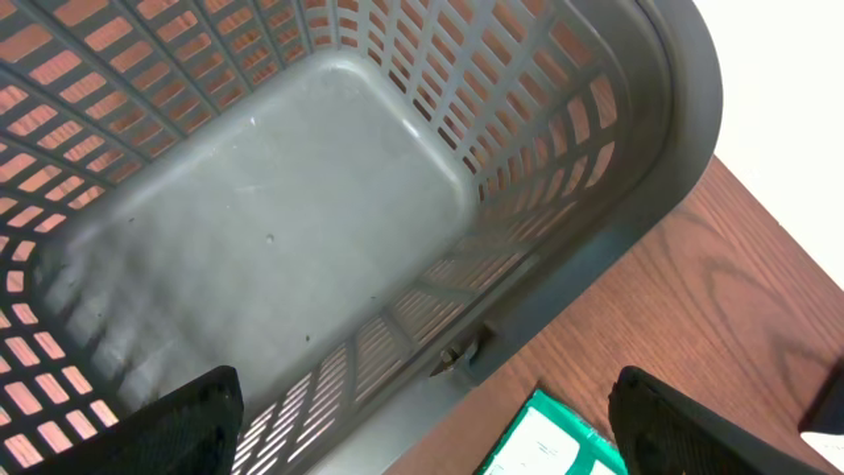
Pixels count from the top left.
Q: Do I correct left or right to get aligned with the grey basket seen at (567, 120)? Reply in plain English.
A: In the photo, the grey basket seen at (567, 120) is found to the right of the gripper.
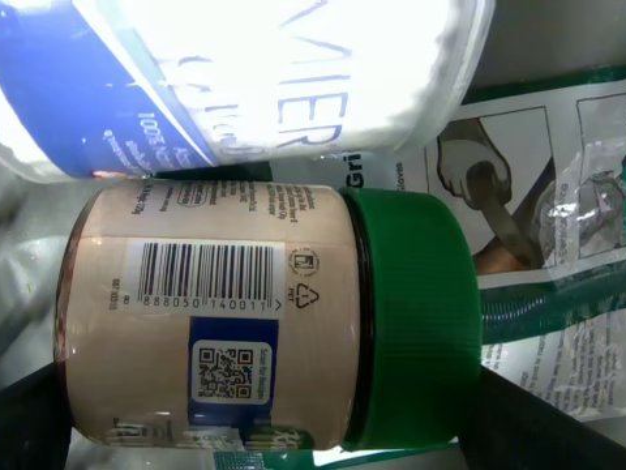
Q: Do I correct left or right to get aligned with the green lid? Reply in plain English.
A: In the photo, the green lid is found to the right of the gripper.
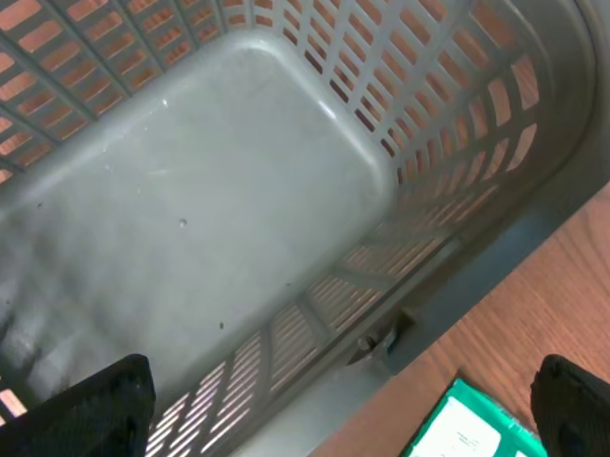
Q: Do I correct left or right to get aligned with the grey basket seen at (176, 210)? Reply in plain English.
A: In the photo, the grey basket seen at (176, 210) is found to the left of the gripper.
